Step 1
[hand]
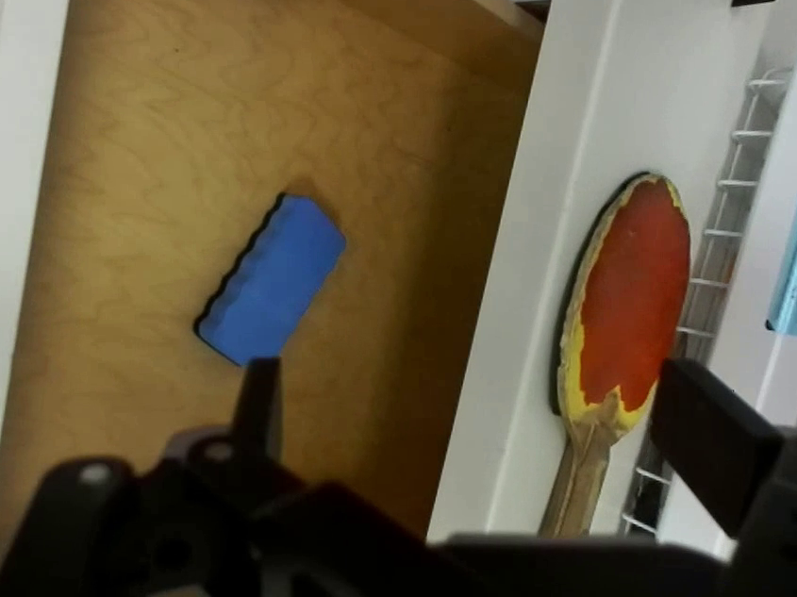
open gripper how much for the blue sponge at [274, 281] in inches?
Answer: 2.1 in
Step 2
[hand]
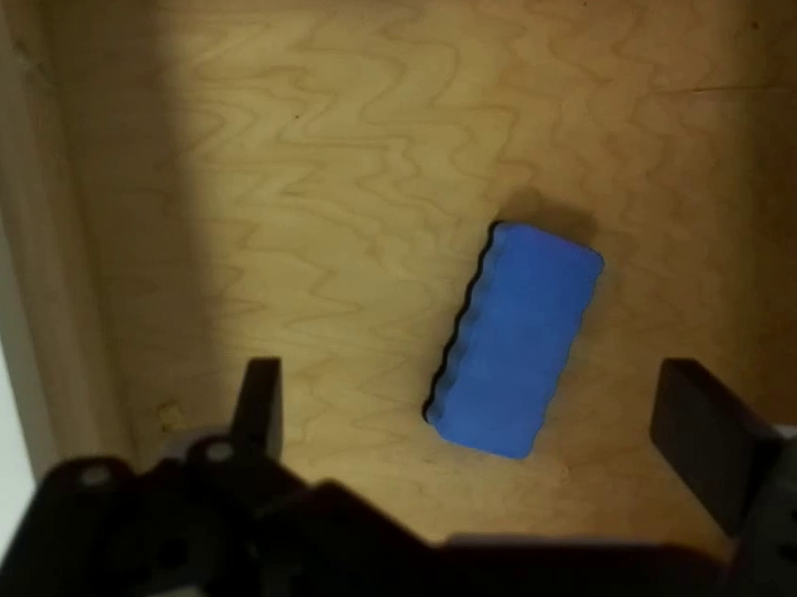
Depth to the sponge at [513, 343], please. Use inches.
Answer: 12.7 in
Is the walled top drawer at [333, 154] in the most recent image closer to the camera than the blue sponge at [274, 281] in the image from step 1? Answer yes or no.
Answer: yes
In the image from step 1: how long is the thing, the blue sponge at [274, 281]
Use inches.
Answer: 4.3 in
